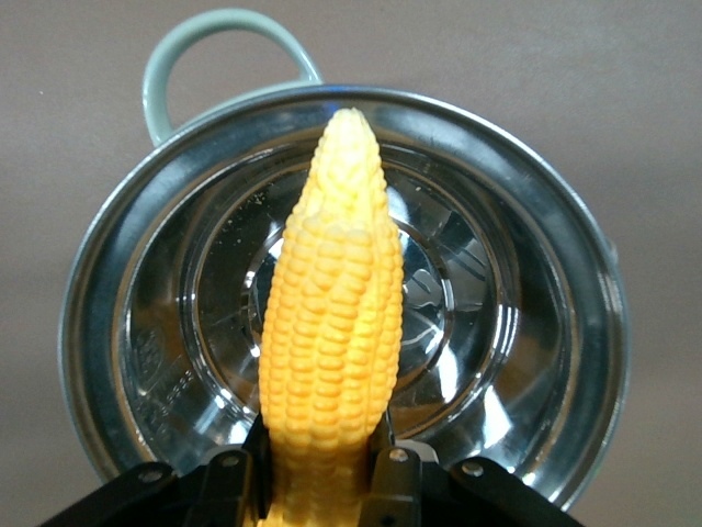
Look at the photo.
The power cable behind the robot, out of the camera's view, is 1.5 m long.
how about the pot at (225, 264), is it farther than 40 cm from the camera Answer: Nope
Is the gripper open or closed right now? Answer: It is closed around the yellow item it is holding.
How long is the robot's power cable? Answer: 1.5 m
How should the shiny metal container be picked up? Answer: Lift it by its handle or rim and keep it level so nothing inside tips out.
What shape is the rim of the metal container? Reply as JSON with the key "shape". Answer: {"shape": "round"}
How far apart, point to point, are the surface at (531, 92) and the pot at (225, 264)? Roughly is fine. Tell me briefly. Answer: The distance is about 22 cm.
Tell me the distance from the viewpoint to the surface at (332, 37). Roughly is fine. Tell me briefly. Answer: Close to 26 cm.
